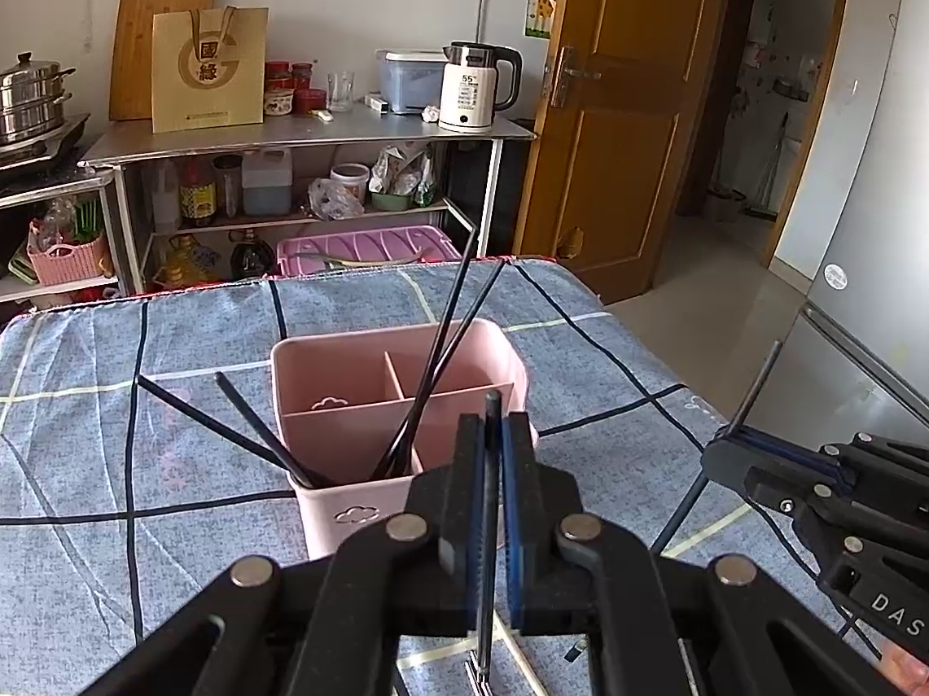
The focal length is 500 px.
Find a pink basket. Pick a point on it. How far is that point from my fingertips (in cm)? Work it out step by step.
Where the fingertips would meet: pixel (488, 429), depth ≈ 13.1 cm
Pink basket: pixel (422, 243), depth ≈ 152.6 cm
Forward = object depth - fingertip depth = 152.6 - 13.1 = 139.5 cm
Right of the fingertips ≈ -20.6 cm
Down from the fingertips ≈ -20.3 cm
Total distance = √(forward² + right² + down²) = √(139.5² + (-20.6)² + (-20.3)²) = 142.5 cm
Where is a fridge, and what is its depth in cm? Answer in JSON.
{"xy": [896, 347], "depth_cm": 73.5}
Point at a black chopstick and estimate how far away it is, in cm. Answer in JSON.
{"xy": [304, 475], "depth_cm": 23.2}
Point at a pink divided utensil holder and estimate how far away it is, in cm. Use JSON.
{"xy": [344, 391], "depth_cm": 32.1}
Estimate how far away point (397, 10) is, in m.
1.395
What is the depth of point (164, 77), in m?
0.965
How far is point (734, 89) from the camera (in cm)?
294.4
